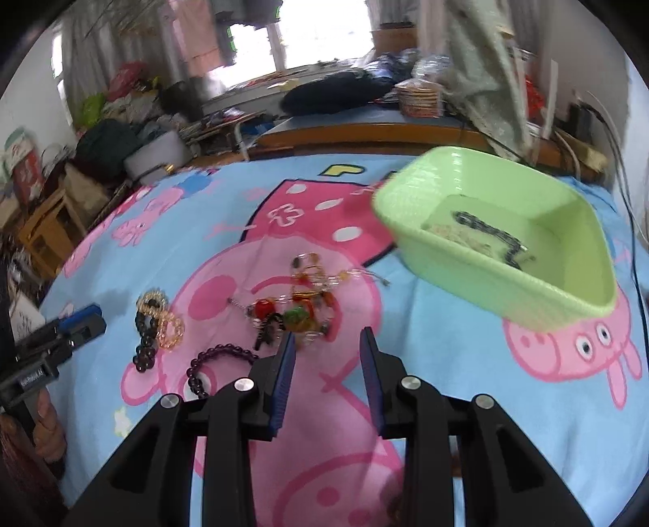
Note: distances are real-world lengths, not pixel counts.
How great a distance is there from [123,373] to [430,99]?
548 millimetres

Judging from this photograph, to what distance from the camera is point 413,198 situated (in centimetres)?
18.3

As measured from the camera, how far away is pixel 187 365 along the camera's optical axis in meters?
0.149

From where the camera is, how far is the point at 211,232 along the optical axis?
26.0cm

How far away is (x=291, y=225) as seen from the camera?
23.7 cm

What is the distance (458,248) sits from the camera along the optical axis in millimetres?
110

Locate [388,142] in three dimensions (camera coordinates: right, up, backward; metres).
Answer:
(0.103, 0.223, -0.361)

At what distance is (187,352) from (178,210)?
0.877 ft

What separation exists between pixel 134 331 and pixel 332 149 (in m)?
0.407

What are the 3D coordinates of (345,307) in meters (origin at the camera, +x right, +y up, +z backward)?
(0.013, -0.020, -0.161)

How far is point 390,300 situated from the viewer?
158 millimetres

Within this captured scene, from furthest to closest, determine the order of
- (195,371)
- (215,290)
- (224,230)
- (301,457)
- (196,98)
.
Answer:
1. (196,98)
2. (224,230)
3. (215,290)
4. (195,371)
5. (301,457)

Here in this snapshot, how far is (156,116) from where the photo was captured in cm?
149.5

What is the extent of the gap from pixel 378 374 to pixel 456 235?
0.495 ft

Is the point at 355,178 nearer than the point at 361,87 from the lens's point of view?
Yes

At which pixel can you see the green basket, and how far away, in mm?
(486, 283), 116 mm

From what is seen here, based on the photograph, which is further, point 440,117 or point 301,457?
point 440,117

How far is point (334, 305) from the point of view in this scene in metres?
0.163

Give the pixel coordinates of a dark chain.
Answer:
(491, 232)
